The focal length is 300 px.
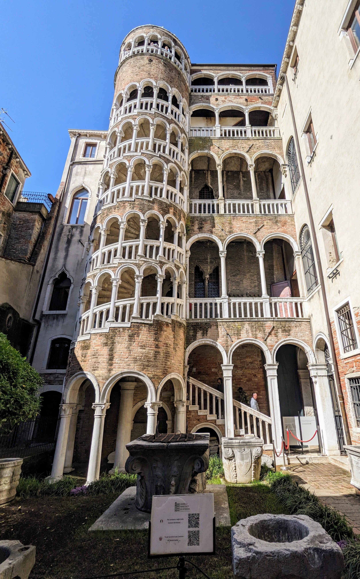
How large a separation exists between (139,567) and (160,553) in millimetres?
1844

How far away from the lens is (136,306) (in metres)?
11.7

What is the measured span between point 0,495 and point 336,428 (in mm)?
11276

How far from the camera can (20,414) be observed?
8672 mm

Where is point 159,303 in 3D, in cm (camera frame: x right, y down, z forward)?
(-81, 54, 1209)

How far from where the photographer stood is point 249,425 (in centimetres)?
1221

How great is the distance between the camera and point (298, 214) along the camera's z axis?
1520 centimetres

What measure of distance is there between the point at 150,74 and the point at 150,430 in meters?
17.6

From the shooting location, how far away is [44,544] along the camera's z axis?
213 inches

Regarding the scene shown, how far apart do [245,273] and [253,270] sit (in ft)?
1.72

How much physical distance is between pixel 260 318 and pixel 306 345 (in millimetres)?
2222

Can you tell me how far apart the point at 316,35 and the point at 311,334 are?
12678 mm

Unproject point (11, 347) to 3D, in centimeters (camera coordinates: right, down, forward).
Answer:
(-508, 174, 916)

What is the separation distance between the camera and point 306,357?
15.3 m

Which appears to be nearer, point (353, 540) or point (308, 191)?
point (353, 540)

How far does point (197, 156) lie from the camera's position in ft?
60.5

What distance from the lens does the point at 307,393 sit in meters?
15.0

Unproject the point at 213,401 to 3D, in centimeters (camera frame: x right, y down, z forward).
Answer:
(140, 463, 1258)

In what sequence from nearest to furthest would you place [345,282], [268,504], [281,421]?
[268,504] < [345,282] < [281,421]

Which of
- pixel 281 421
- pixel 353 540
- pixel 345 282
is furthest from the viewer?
pixel 281 421

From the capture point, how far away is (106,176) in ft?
50.5

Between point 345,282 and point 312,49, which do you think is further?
point 312,49

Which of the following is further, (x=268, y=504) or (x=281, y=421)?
(x=281, y=421)
